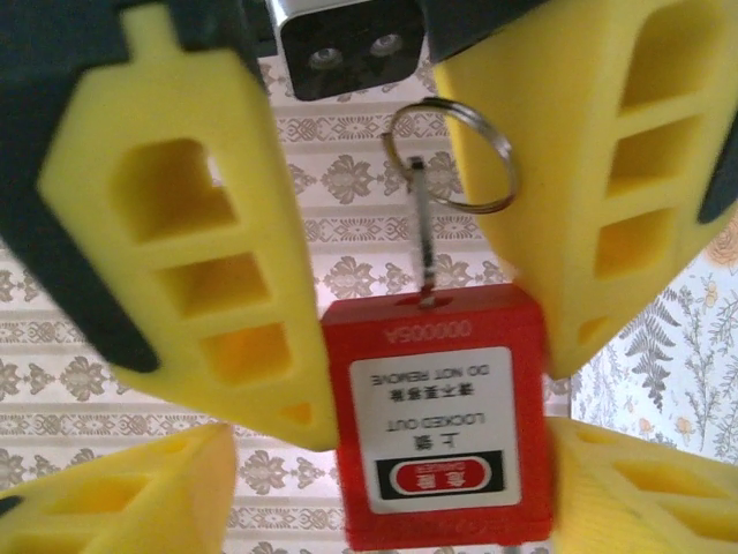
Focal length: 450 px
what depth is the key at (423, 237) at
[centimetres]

Roughly 7.4 cm

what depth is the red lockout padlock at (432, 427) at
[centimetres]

Roughly 7.6 cm

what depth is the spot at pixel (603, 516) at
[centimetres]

Roughly 6.6 cm

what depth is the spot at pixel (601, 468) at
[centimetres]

Roughly 6.9 cm

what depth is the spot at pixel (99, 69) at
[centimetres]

Roughly 3.4 cm

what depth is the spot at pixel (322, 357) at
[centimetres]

Roughly 6.1 cm

